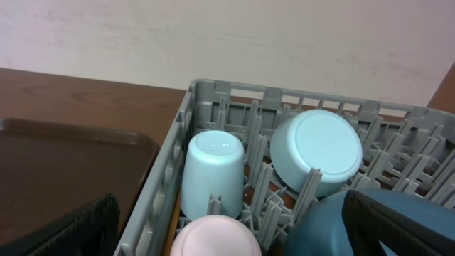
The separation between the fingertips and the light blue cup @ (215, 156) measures 125 millimeters.
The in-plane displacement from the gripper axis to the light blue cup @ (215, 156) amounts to 10 millimeters left and 45 millimeters down.
